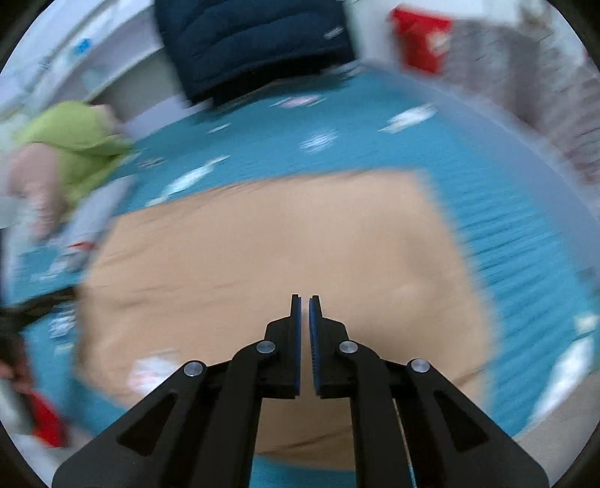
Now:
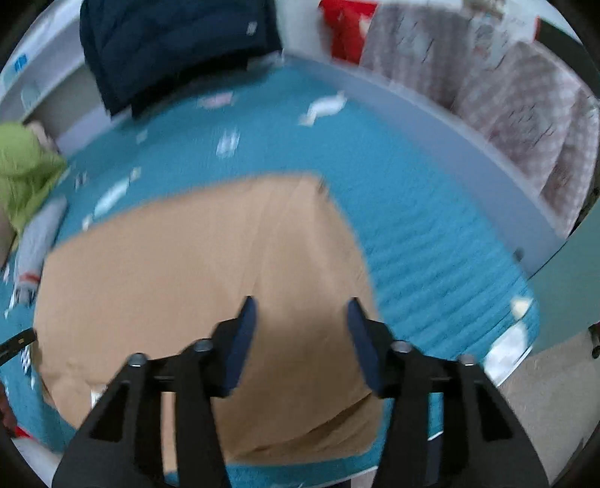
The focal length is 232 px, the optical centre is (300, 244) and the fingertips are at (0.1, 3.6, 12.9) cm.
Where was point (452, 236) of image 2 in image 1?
[534, 250]
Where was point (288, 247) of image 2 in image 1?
[385, 240]
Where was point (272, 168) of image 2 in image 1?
[362, 166]
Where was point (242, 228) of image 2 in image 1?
[334, 218]
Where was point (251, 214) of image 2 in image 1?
[344, 205]
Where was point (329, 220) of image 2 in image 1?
[433, 218]
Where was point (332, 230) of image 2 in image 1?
[435, 227]
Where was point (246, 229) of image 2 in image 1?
[338, 219]
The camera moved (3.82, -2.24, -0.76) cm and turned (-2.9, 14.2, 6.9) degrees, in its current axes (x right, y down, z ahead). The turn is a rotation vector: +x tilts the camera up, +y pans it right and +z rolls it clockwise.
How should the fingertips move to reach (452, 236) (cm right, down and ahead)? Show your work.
In image 1: (534, 250)
Lens distortion: too large to triangulate
Estimated depth ~ 22.0 cm
Right of the camera ~ 17.2 cm
Down from the camera ~ -0.9 cm
From the fingertips = (right, down, depth) - fingertips = (17.2, -0.9, 22.0) - (0.1, 3.6, 12.9) = (17.1, -4.5, 9.1) cm
Between the fingers? no
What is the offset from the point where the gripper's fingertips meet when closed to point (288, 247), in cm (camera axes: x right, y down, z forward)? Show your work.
In image 1: (385, 240)
Lens distortion: too large to triangulate
Estimated depth ~ 20.4 cm
Right of the camera = (x - centre x) * depth / focal length = (288 - 300) * 20.4 / 232 = -1.1 cm
Down from the camera = (y - centre y) * depth / focal length = (247 - 244) * 20.4 / 232 = 0.3 cm
From the fingertips = (right, down, depth) - fingertips = (-1.1, 0.3, 20.4) - (0.1, 3.6, 12.9) = (-1.2, -3.3, 7.5) cm
Between the fingers? no
